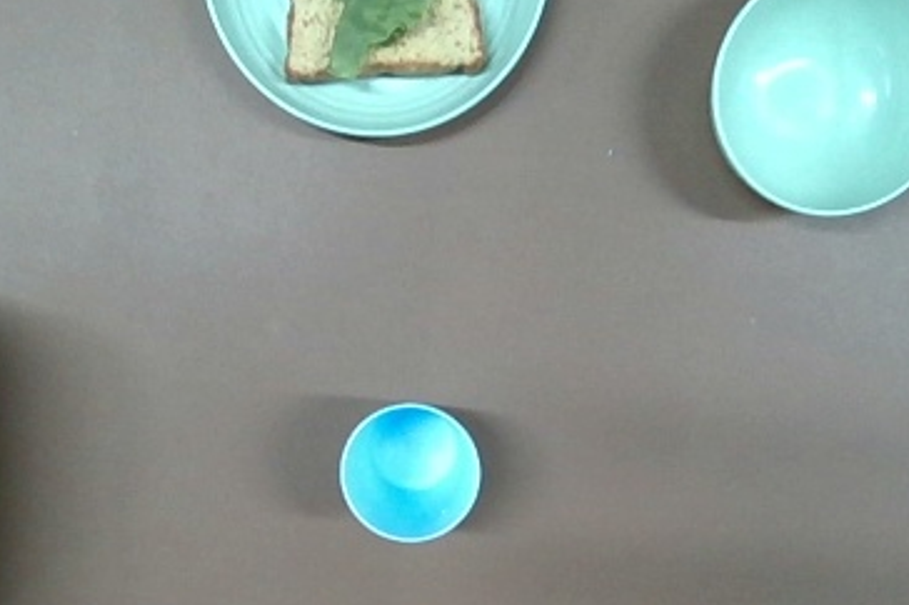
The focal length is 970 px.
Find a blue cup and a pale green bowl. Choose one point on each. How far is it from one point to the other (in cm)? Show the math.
Blue cup: pixel (408, 463), depth ≈ 60.4 cm
Pale green bowl: pixel (835, 83), depth ≈ 56.4 cm
Gap in the image plane ≈ 33.6 cm
Depth gap = 60.4 − 56.4 = 4.0 cm
Distance = √(gap in the image plane² + depth gap²) = √(33.6² + 4.0²) = 33.8 cm
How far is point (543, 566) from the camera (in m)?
0.63
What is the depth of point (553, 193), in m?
0.59
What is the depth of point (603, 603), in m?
0.63
